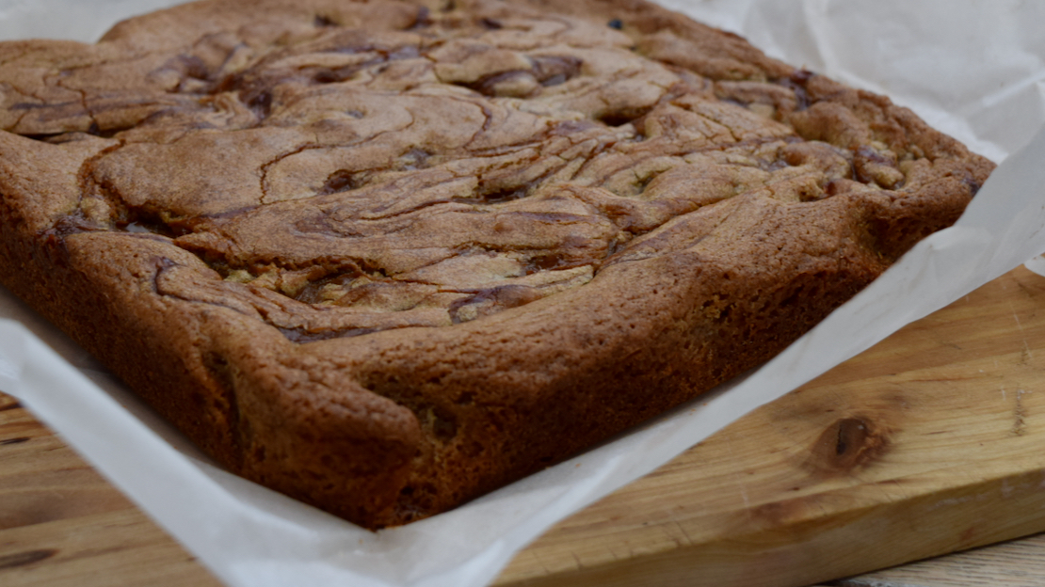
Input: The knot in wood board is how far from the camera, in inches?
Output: 16.5 inches
